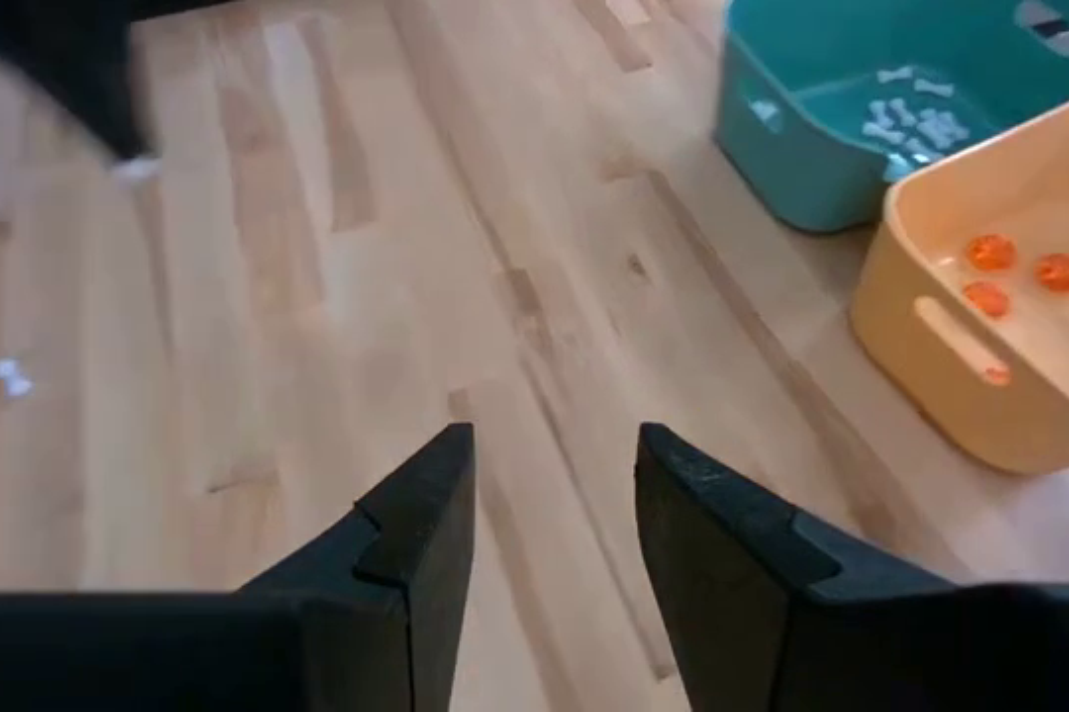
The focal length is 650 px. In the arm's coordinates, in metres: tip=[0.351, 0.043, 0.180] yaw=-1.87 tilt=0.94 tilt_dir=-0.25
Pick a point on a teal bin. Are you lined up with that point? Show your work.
Teal bin: pixel (812, 48)
Where the gripper would land if lowered straight down: (564, 648)
Gap right in the image ≈ 0.178 m
Gap up in the image ≈ 0.351 m
Image right, in the arm's axes = (cos(yaw), sin(yaw)) = (cos(-1.87), sin(-1.87)) = (-0.295, -0.956)
Image up, in the arm's axes = (-sin(yaw), cos(yaw)) = (0.956, -0.295)
Move = gap right · image right + gap up · image up = 0.178 · (-0.295, -0.956) + 0.351 · (0.956, -0.295) = (0.283, -0.274) m
Goal = tip + move = (0.351, 0.043) + (0.283, -0.274) = (0.634, -0.231) m
Length of the move = √(0.283² + (-0.274)²) = 0.394 m
Lined up (within 0.02 m)? 0.394 ≥ 0.02, so no
